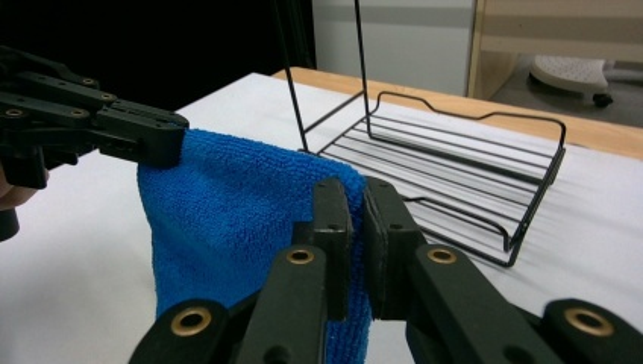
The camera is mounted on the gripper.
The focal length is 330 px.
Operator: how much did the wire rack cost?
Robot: can't tell from the photo
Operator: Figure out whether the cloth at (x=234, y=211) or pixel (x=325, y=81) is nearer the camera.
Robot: The cloth at (x=234, y=211) is nearer.
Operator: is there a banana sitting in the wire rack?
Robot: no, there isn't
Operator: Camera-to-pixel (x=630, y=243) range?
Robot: 9.5 in, roughly.
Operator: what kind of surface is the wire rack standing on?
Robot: it's on a white tabletop with a wood-coloured edge.
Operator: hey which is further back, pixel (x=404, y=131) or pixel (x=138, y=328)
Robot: Pixel (x=404, y=131) is the farther one.
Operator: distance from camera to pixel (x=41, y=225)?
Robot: That's 15.1 in.
